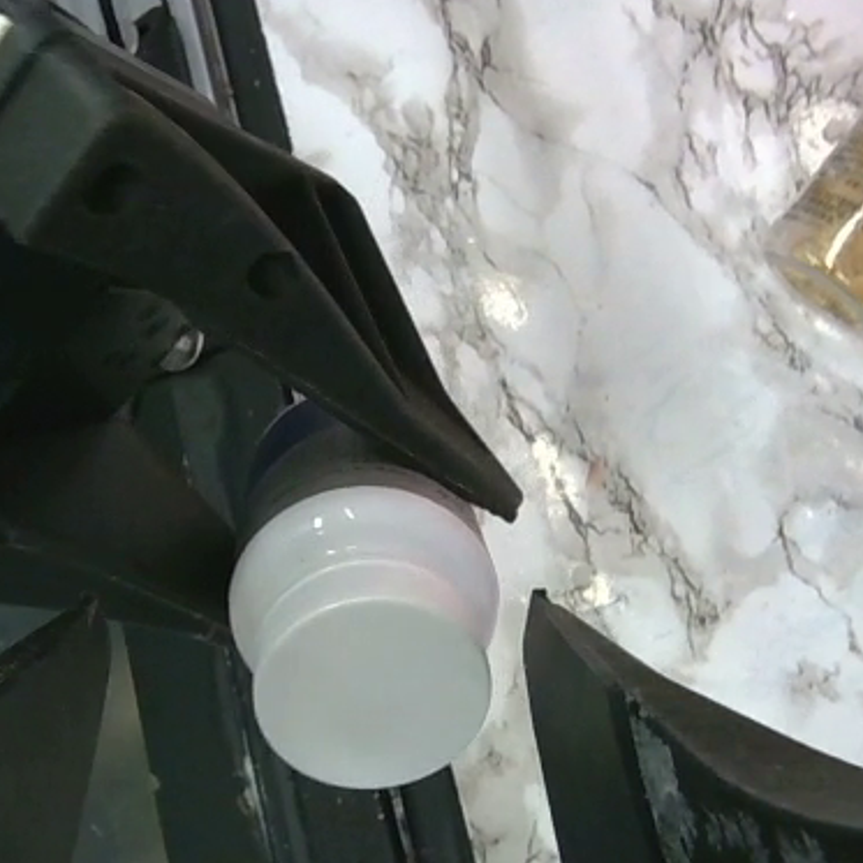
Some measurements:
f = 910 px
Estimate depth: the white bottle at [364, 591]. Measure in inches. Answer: Close to 5.5 inches.
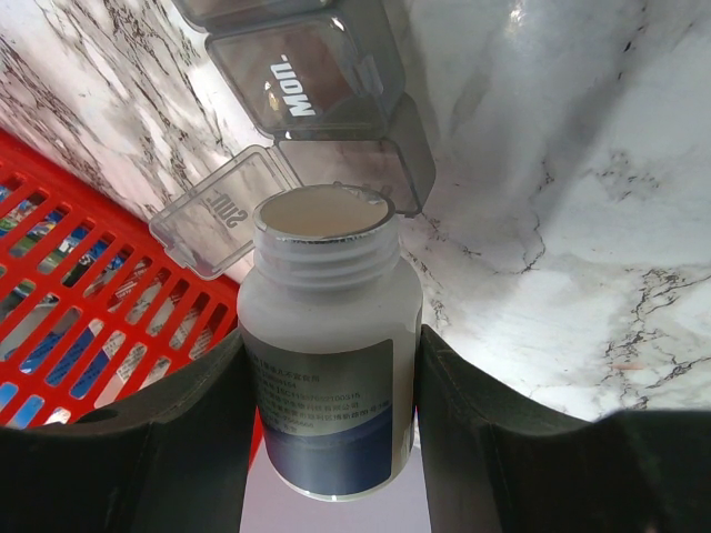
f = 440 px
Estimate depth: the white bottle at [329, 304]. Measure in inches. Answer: Close to 4.0 inches.
